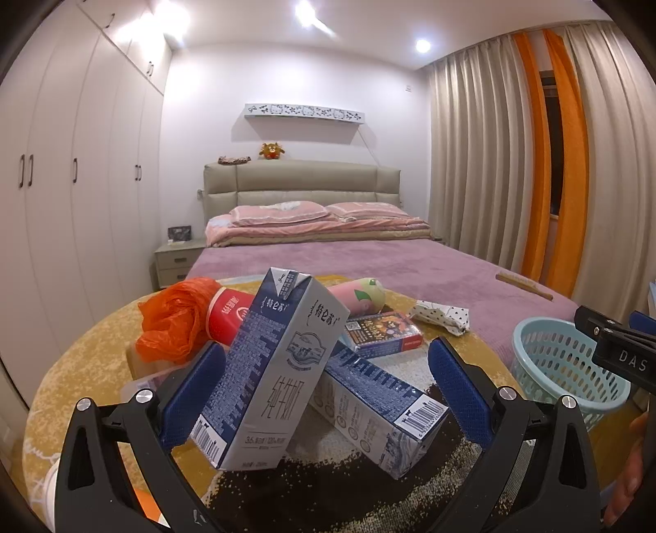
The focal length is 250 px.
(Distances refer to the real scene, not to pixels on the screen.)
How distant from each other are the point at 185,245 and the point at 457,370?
88.12 inches

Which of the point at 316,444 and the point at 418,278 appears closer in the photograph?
the point at 316,444

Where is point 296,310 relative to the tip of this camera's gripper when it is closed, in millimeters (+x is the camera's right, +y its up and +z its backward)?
(-17, 14, -4)

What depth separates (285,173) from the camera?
2.068m

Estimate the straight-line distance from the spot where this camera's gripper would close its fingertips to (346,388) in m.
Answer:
0.048

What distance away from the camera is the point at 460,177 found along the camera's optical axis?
2.105m

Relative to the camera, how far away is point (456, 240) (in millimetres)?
2304

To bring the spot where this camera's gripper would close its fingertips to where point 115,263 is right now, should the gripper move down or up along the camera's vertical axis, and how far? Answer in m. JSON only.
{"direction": "up", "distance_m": 0.090}

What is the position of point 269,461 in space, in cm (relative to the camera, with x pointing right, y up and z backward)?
(-4.0, -12.5, -12.9)

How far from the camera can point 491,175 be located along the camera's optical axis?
1.754m

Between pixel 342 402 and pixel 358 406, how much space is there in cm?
1.7

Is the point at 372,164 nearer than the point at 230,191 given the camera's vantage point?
No

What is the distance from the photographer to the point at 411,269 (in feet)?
3.843

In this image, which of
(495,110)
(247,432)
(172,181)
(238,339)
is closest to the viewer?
(247,432)

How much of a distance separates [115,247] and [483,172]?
2.881 metres

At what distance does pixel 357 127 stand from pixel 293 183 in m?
0.937

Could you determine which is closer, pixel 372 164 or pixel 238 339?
pixel 238 339

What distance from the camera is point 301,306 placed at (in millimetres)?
137

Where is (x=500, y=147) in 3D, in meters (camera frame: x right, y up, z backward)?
(1.434, 1.043, -1.562)

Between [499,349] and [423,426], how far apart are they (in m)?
0.606

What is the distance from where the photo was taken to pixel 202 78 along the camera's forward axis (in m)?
1.693

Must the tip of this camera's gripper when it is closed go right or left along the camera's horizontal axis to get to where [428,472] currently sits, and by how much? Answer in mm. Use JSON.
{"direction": "right", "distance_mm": 71}

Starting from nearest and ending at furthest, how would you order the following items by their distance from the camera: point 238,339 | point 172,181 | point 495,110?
point 238,339
point 495,110
point 172,181

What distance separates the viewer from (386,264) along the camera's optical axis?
4.082 ft

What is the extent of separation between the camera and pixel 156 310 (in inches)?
6.84

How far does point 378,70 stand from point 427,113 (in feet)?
2.553

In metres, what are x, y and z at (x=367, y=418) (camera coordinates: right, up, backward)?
(0.024, -0.092, -0.138)
